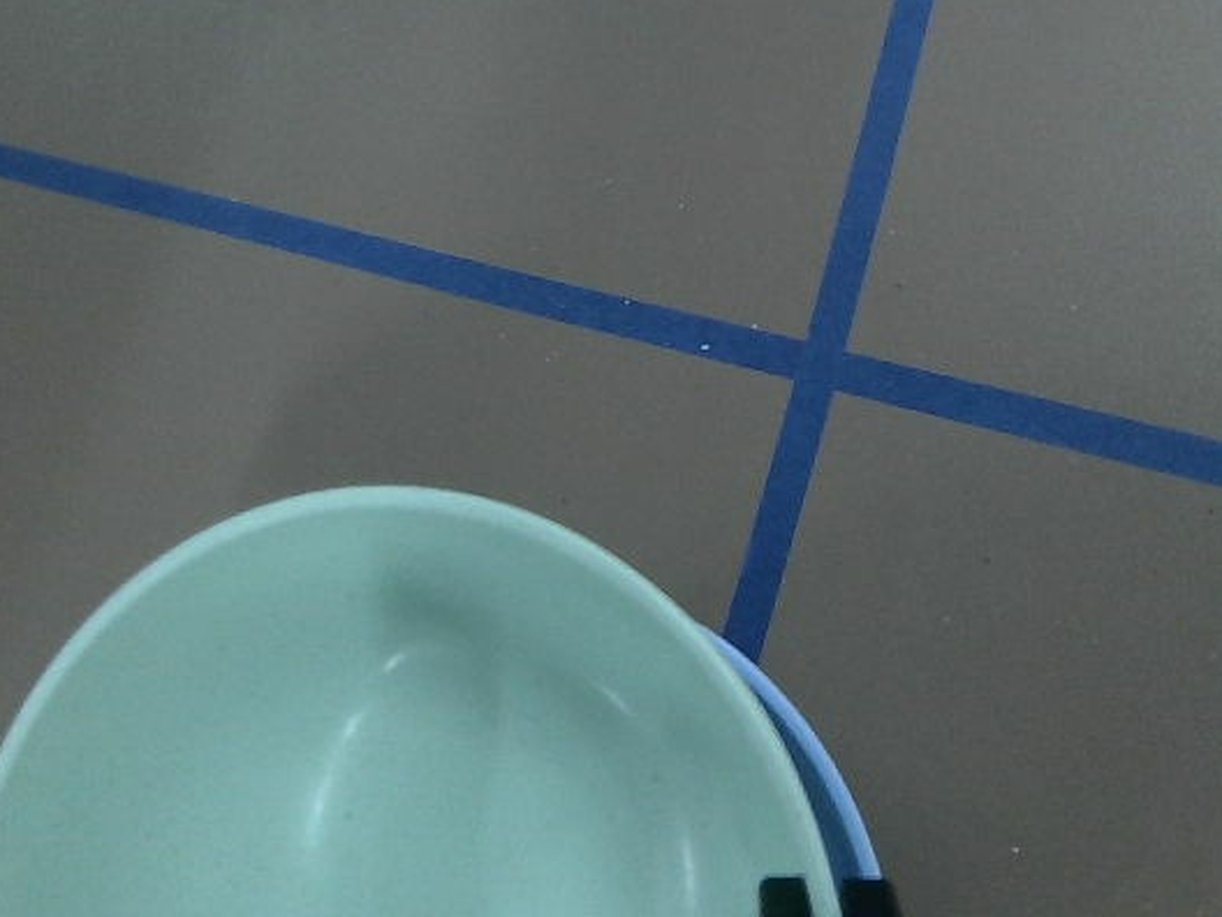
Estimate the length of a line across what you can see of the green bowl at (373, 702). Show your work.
Actual size: about 12.6 cm
Opposite edges: (28, 701), (755, 701)
Size in the image = 755 - 28 = 727 px
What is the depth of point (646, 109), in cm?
28.2
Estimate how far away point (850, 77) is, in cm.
27.4
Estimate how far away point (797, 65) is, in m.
0.277
